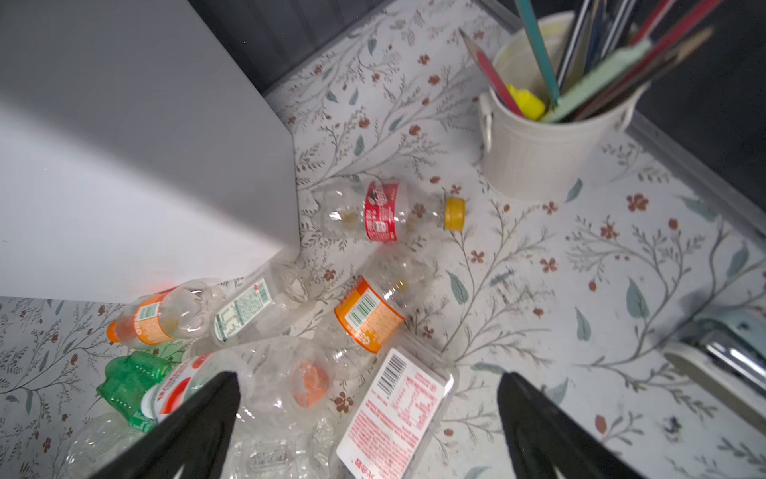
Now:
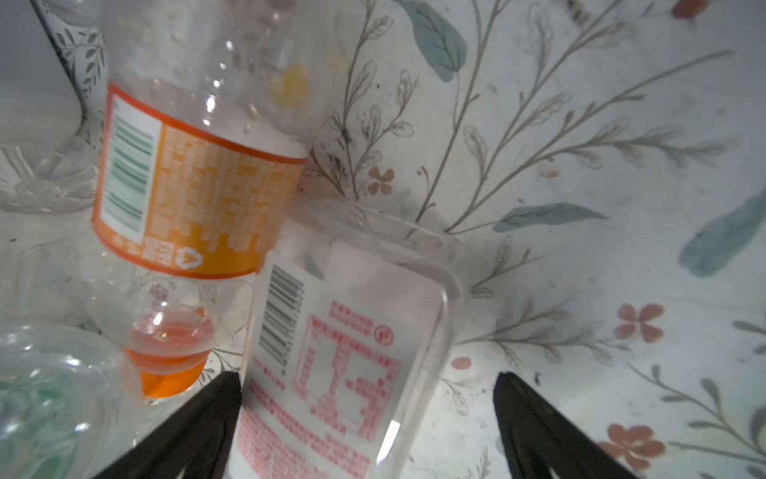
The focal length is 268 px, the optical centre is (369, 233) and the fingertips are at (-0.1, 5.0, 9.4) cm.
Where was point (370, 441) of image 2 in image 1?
[420, 430]
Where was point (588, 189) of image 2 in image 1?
[506, 363]
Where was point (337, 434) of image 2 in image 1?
[407, 426]
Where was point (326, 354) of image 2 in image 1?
[409, 392]
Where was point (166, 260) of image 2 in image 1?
[360, 339]
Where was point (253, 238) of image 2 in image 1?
[383, 340]
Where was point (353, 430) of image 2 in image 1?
[414, 424]
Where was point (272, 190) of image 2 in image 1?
[395, 326]
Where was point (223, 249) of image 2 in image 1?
[376, 341]
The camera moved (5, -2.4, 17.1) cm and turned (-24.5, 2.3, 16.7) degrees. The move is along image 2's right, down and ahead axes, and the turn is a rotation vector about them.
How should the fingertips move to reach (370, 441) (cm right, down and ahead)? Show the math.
Match in image 1: (420, 430)
Lens distortion: small, but non-square pixels can throw off triangulation
Estimated depth ≈ 7.7 cm
Right of the camera ≈ 0.0 cm
Down from the camera ≈ 5.6 cm
Offset = (right, down, depth) − fingertips = (0.0, 5.6, 7.7) − (-0.1, 5.0, 9.4) = (0.1, 0.6, -1.7) cm
Would the fingertips close on that exact spot? yes
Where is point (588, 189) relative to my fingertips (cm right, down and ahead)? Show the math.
Match in image 1: (506, 363)
Lens distortion: small
With the camera's turn undone = (506, 363) rotated by (24.5, -2.3, -16.7) degrees = (496, 202)
Disparity in x = 496 − 588 = -92 px
Pixels from centre = 496 − 369 = 127 px
Depth = (focal length × move right − pixels from centre × move ahead) / disparity = (268 × 5 − 127 × 17.1) / (-92) = (1340 − 2171.7) / (-92) = -831.7 / (-92) = 9.0 cm
Right of the camera = (x − centre x) × depth / focal length = (588 − 369) × 9.0 / 268 = 7.4 cm
Down from the camera = (y − centre y) × depth / focal length = (189 − 233) × 9.0 / 268 = -1.5 cm
Offset = (right, down, depth) − fingertips = (7.4, -1.5, 9.0) − (-0.1, 5.0, 9.4) = (7.5, -6.5, -0.4) cm
Would the fingertips close on that exact spot? no
